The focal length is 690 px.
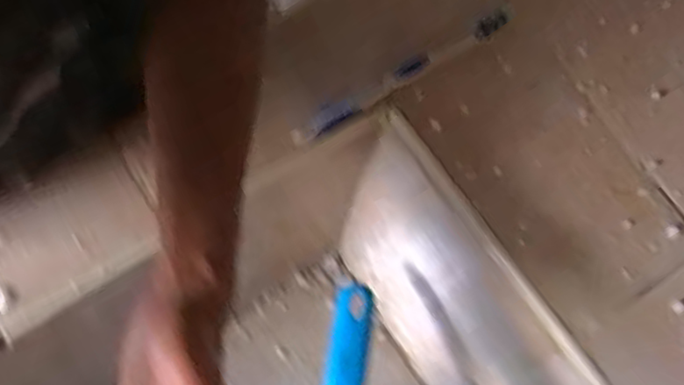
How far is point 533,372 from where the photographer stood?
1.625 feet

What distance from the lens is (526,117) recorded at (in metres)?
0.498

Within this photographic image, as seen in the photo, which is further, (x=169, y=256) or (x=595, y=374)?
(x=595, y=374)

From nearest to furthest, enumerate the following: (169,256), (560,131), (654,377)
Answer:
(169,256), (654,377), (560,131)

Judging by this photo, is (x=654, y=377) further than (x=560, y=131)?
No

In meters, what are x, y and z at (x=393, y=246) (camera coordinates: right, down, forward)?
(0.042, 0.045, 0.567)

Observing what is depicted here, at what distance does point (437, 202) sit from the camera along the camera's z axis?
501mm

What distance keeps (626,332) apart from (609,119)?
0.492 ft

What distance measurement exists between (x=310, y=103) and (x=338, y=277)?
0.663ft

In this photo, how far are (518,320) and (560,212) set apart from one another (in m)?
0.080

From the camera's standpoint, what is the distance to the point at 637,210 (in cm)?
48.2

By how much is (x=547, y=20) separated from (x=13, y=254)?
0.422 m

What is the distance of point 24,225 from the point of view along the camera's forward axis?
1.510 feet

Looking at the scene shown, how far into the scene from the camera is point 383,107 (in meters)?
0.498

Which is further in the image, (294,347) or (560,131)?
(294,347)

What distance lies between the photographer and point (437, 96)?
496 millimetres

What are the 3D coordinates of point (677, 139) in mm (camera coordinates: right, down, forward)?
(238, -38, 496)

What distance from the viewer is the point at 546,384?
1.604 ft

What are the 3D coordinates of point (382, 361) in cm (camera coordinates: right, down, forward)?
(3.6, 15.1, 61.9)

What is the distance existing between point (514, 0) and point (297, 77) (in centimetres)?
18.8

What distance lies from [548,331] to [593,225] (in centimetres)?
7.9

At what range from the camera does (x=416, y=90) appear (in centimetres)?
49.7

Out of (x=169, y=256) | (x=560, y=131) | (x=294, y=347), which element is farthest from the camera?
(x=294, y=347)
